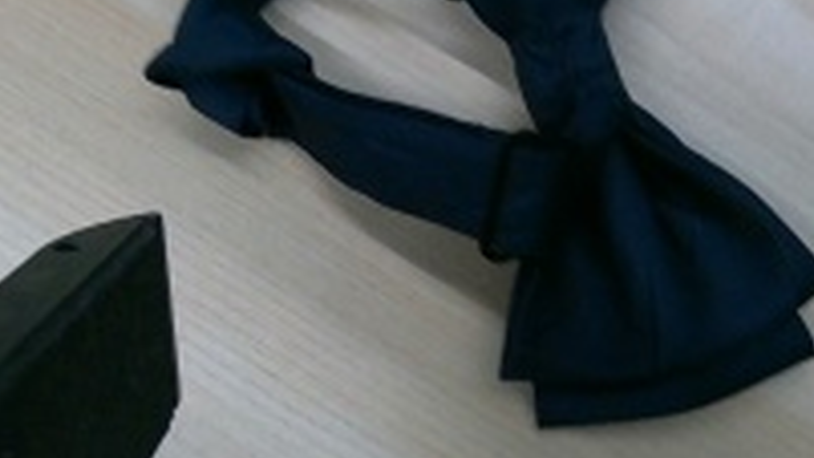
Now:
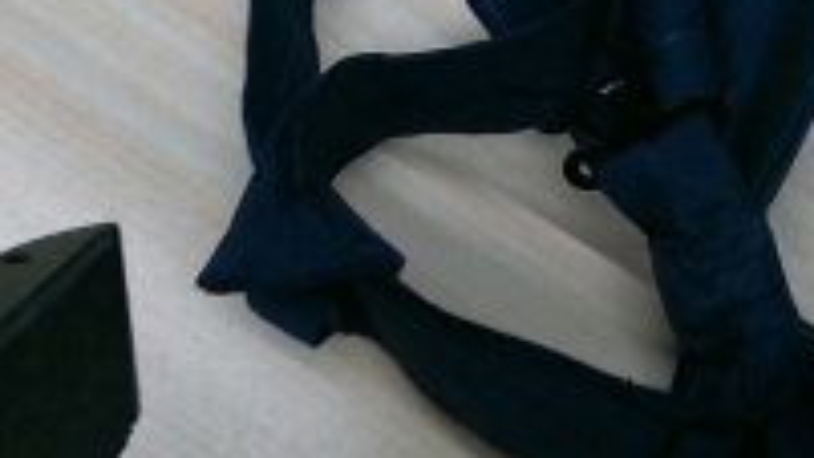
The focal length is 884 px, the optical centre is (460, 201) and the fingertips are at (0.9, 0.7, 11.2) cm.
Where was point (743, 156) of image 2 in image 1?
out of view
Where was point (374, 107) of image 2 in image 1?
out of view
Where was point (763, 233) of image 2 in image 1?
[594, 24]
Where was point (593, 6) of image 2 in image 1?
out of view
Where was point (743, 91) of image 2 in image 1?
out of view
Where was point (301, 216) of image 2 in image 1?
[227, 23]
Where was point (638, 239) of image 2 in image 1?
[503, 51]
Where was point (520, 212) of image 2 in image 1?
[414, 41]
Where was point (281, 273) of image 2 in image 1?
[208, 59]
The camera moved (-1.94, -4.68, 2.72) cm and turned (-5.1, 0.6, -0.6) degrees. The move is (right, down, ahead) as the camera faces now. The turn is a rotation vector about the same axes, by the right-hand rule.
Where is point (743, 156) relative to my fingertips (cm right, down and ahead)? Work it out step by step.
In image 1: out of view, so can't triangulate
Depth ~ 12.3 cm
Right of the camera = (x - centre x) * depth / focal length = (743 - 460) * 12.3 / 884 = 3.9 cm
Down from the camera = (y - centre y) * depth / focal length = (156 - 201) * 12.3 / 884 = -0.6 cm
From the fingertips = (right, down, depth) - fingertips = (3.9, -0.6, 12.3) - (0.9, 0.7, 11.2) = (3.0, -1.3, 1.1) cm
Is that point where the fingertips would close? maybe
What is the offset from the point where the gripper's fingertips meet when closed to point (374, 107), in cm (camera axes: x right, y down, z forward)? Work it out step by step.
In image 1: out of view, so can't triangulate
Depth ~ 12.6 cm
Right of the camera = (x - centre x) * depth / focal length = (374 - 460) * 12.6 / 884 = -1.2 cm
Down from the camera = (y - centre y) * depth / focal length = (107 - 201) * 12.6 / 884 = -1.3 cm
From the fingertips = (right, down, depth) - fingertips = (-1.2, -1.3, 12.6) - (0.9, 0.7, 11.2) = (-2.1, -2.0, 1.4) cm
Is that point where the fingertips would close? no
